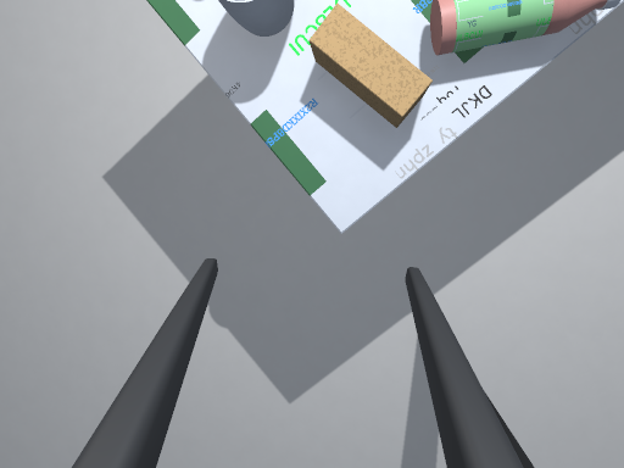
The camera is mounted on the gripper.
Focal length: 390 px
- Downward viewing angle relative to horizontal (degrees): 81°
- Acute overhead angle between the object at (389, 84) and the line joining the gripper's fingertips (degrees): 37°
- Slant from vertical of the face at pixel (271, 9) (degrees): 2°
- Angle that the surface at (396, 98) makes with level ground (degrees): 0°
